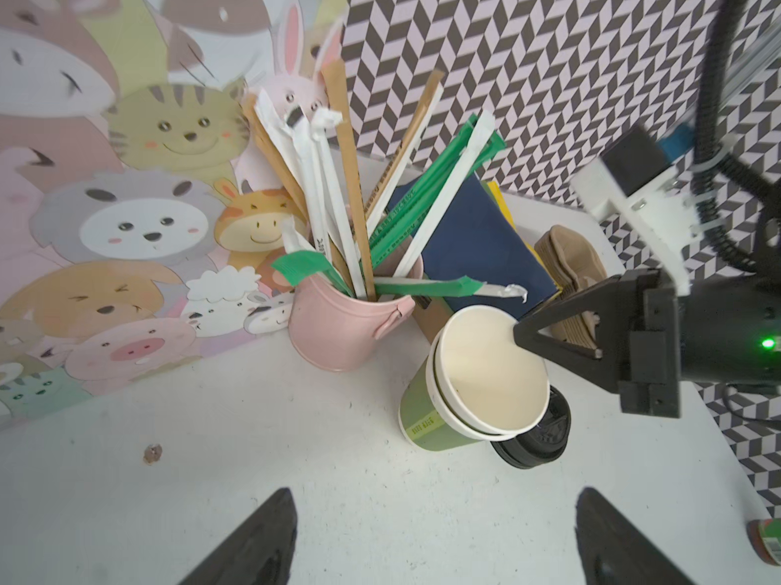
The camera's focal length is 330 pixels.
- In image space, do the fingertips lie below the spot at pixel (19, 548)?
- No.
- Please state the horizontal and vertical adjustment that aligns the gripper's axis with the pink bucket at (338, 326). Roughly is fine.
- 66 mm to the left, then 42 mm down.
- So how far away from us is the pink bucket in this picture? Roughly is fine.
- Approximately 263 mm.
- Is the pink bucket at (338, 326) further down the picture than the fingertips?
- No.
